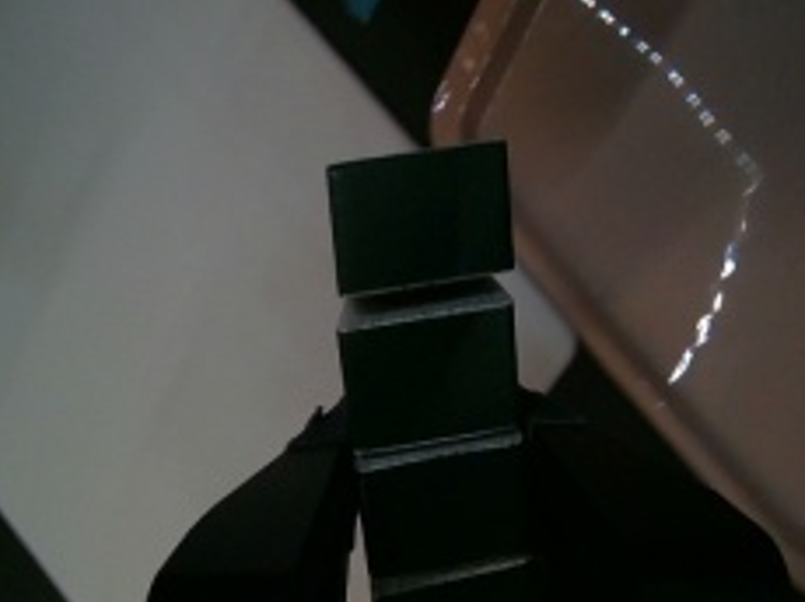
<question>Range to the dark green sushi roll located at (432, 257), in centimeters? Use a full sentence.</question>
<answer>Relative to the camera, the dark green sushi roll located at (432, 257) sits at a depth of 10.6 centimeters.</answer>
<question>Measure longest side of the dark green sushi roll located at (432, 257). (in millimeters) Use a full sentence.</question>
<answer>The longest measurement of the dark green sushi roll located at (432, 257) is around 34 millimeters.</answer>
